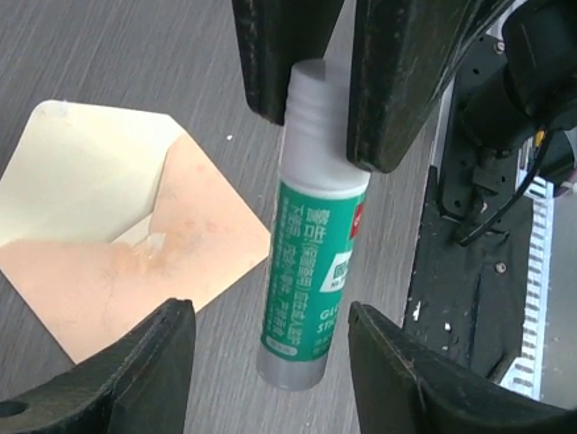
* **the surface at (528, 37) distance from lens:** 36.5 cm
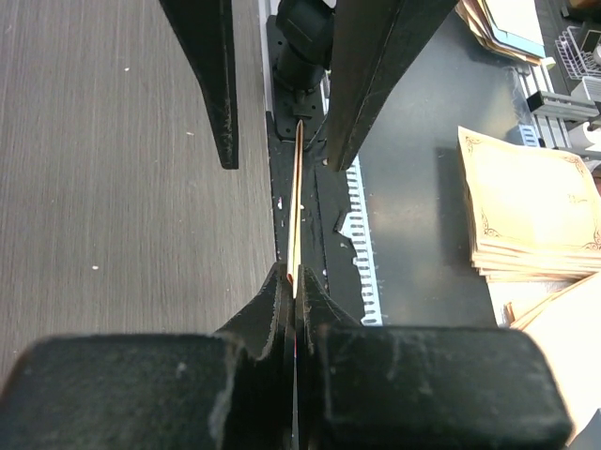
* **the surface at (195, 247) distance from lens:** 40.6 cm
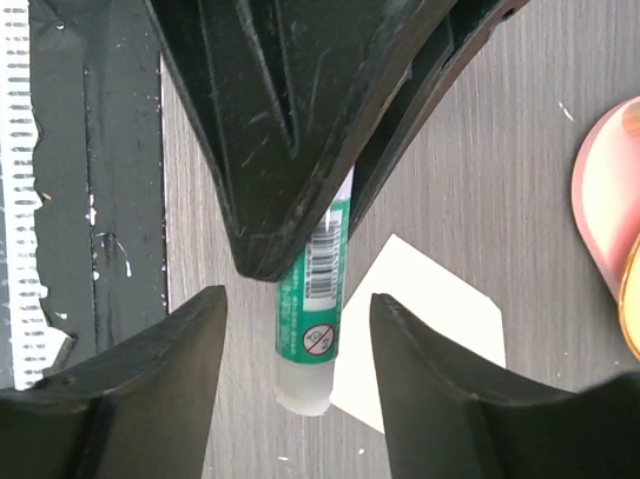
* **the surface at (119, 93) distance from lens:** 37.7 cm
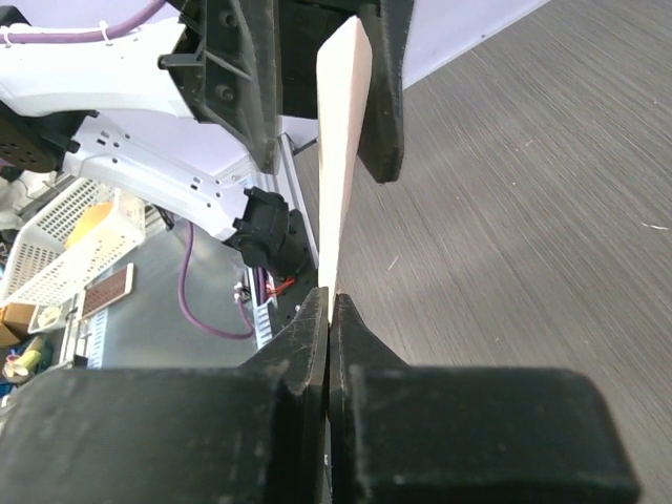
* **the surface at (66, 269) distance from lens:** 83.4 cm
